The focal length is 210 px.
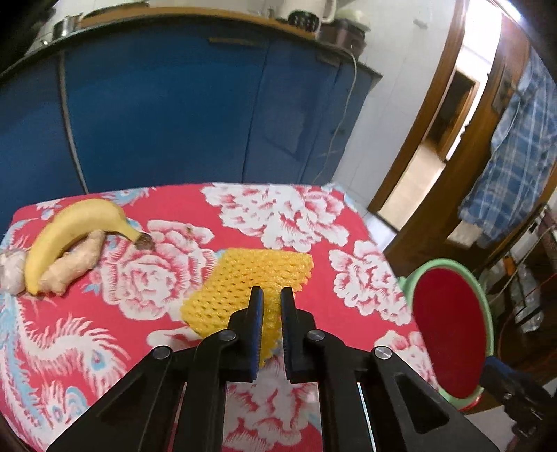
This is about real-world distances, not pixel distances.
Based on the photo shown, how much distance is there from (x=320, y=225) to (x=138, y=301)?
0.208 m

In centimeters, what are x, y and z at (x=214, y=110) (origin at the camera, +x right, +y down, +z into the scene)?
(-13.9, -30.3, 43.1)

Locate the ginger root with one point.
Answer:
[75, 266]

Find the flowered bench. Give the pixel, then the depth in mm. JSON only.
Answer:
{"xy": [313, 216], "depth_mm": 259}

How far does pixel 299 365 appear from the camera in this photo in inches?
2.62

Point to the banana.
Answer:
[66,236]

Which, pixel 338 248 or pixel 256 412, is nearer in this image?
pixel 256 412

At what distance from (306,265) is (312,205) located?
14.6cm

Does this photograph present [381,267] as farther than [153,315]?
Yes

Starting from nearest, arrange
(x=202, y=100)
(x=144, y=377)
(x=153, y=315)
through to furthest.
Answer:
1. (x=144, y=377)
2. (x=153, y=315)
3. (x=202, y=100)

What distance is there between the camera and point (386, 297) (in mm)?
199

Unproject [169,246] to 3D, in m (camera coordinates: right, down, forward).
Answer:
(-0.099, 0.008, 0.188)

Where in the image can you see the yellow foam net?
[244,282]

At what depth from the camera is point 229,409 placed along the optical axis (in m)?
0.111

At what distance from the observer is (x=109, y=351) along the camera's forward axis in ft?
0.367

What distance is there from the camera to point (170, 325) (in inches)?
5.59

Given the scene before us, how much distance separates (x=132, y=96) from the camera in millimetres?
267

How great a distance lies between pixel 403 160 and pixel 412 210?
0.584m

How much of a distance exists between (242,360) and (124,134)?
0.447 m

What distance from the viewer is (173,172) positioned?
0.474 metres

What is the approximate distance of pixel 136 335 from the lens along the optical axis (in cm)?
12.9
